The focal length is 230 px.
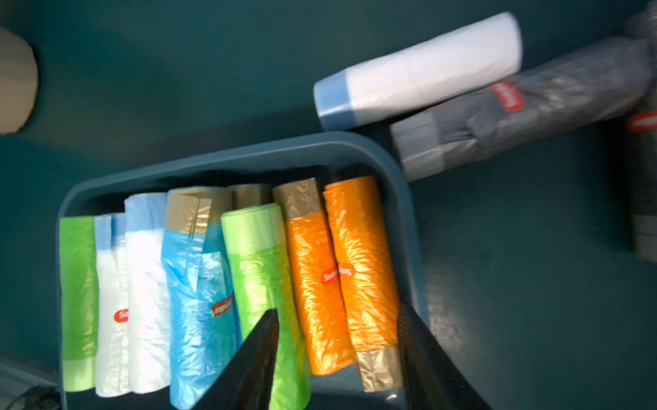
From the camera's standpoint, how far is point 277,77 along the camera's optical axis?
0.25m

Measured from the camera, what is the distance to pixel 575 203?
18.2 centimetres

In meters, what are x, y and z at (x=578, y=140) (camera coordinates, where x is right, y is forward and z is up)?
(0.199, 0.181, 0.041)

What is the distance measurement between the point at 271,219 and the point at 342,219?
0.06m

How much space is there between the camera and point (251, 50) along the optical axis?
0.26m

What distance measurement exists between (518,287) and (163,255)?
0.946 ft

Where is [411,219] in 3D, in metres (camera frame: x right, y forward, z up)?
(0.055, 0.149, -0.014)

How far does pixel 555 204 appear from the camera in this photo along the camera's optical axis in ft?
0.61

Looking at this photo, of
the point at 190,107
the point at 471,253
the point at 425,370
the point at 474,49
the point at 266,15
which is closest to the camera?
the point at 425,370

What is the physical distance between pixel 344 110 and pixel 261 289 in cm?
15.0

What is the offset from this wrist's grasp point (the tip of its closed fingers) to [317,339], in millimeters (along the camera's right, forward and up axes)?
(-13, 93, -57)

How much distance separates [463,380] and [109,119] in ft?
1.51

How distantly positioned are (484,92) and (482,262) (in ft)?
0.42

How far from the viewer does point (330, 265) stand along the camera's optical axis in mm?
196

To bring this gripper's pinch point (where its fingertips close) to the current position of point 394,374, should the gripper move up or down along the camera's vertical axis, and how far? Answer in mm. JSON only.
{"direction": "down", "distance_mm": 75}

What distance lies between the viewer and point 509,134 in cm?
16.0

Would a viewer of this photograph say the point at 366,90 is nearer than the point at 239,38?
Yes

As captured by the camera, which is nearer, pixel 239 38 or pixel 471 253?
pixel 471 253

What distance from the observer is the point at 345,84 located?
0.19 m

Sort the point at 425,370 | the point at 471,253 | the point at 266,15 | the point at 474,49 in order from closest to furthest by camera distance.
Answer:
the point at 425,370, the point at 474,49, the point at 471,253, the point at 266,15

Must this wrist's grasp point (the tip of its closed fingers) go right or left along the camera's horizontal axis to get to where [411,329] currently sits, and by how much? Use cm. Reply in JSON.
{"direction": "right", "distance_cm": 2.5}

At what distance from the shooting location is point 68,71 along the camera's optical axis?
0.35m

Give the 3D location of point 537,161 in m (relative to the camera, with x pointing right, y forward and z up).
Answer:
(0.172, 0.188, 0.026)

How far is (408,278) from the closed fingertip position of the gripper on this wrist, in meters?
0.07

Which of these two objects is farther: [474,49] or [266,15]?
[266,15]

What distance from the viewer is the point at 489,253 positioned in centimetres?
19.6

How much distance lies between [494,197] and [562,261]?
0.219 ft
